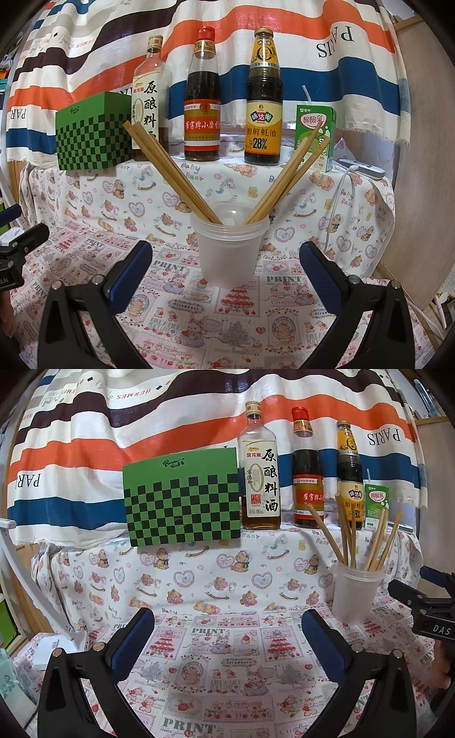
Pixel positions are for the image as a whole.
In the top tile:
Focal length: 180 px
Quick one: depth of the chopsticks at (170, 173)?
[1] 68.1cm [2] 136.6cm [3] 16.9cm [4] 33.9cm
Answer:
3
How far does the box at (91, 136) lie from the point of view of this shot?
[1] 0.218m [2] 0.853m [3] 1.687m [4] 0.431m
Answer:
1
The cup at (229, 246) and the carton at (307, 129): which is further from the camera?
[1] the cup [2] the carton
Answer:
2
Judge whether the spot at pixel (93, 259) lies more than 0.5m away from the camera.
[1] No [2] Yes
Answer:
1
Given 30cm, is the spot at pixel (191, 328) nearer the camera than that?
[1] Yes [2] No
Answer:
1
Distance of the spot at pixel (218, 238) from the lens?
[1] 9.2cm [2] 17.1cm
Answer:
2
